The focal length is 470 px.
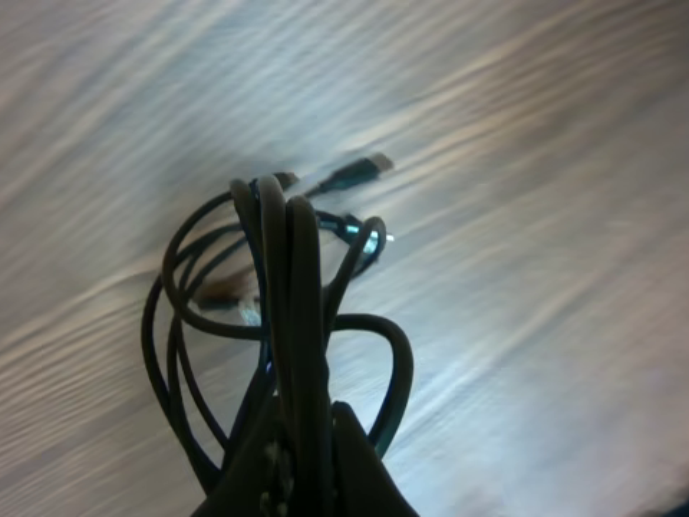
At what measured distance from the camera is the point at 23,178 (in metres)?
0.255

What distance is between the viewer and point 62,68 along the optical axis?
0.814 feet

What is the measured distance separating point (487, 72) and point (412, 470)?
270 mm

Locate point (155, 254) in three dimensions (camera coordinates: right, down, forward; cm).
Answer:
(-11.4, -0.2, 27.5)

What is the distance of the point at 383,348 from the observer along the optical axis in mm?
312

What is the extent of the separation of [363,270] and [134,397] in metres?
0.166

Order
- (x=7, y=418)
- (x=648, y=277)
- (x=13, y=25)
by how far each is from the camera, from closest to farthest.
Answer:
(x=13, y=25)
(x=7, y=418)
(x=648, y=277)

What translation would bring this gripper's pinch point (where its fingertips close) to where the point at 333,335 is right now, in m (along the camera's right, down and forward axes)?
(-0.001, 0.016, 0.209)

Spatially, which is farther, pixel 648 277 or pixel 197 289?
pixel 648 277

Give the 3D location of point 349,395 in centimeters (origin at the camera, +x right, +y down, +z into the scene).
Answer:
(0.3, 9.2, 31.3)

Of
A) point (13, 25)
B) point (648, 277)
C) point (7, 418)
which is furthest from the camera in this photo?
point (648, 277)

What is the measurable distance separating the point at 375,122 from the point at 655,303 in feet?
0.787

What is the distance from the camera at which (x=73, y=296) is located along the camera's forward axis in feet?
0.888

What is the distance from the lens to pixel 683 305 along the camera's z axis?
34.6cm

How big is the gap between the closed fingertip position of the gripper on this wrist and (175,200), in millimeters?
211

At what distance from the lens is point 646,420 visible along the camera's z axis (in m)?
0.359

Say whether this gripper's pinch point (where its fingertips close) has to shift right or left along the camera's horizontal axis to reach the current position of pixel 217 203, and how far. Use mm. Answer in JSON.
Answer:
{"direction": "left", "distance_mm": 70}

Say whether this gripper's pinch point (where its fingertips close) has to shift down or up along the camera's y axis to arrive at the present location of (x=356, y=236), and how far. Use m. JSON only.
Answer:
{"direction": "up", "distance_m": 0.048}

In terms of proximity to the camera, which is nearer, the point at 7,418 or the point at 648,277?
the point at 7,418

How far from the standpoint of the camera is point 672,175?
1.070 feet

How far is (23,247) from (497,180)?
292 millimetres

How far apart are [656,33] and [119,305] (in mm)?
378

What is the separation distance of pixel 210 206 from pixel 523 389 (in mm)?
248

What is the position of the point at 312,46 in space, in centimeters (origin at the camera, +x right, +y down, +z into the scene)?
(-1.9, -12.3, 27.0)

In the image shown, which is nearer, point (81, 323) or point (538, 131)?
point (81, 323)

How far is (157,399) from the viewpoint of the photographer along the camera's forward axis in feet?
0.954

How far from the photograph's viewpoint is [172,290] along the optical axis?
278 mm
